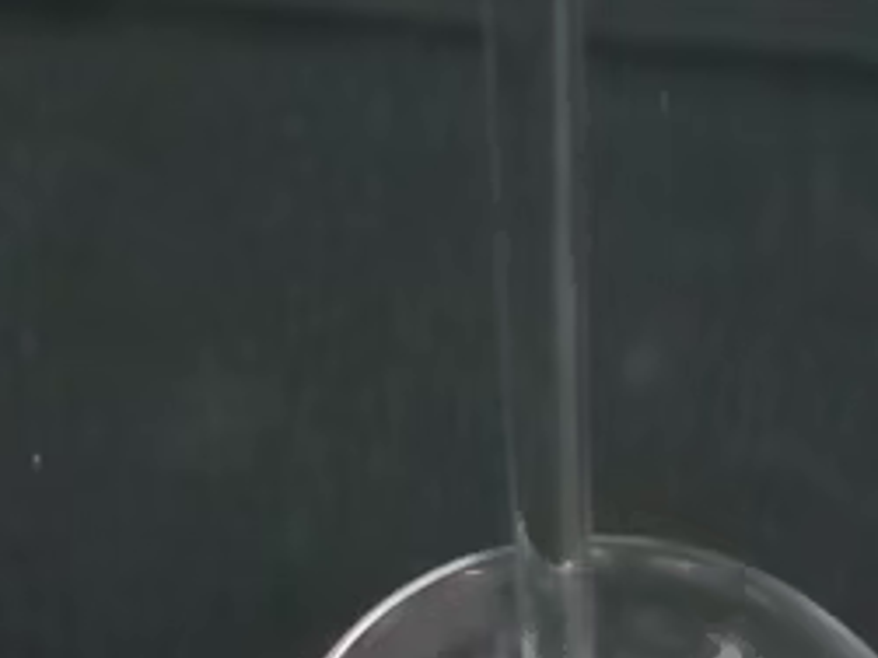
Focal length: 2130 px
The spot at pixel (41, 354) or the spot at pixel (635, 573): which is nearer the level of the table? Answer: the spot at pixel (41, 354)
